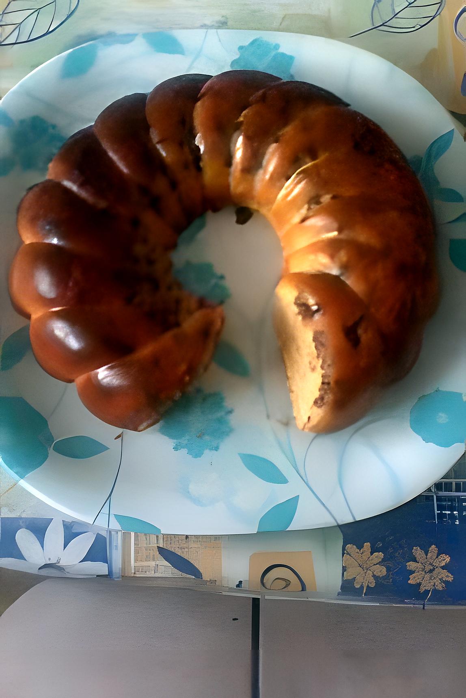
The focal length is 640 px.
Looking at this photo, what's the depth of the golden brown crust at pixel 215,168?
37.7 cm.

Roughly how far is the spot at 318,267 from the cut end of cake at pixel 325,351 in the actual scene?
4.8 cm.

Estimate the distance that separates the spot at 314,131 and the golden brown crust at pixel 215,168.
6.1 cm.

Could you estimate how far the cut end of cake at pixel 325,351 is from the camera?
36.0 cm.

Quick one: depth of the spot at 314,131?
35.9 cm.

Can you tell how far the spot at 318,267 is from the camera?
36.3 cm.

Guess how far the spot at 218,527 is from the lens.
41.0 cm.

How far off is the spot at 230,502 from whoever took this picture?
41.0 cm.

